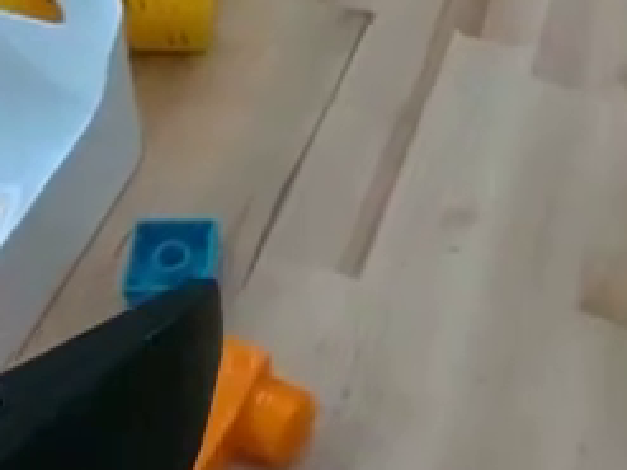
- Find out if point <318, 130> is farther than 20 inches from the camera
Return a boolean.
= False
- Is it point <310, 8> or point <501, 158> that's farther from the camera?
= point <310, 8>
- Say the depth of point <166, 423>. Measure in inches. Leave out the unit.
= 3.7
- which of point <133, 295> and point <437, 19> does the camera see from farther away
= point <437, 19>
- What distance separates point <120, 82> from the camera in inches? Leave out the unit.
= 13.2
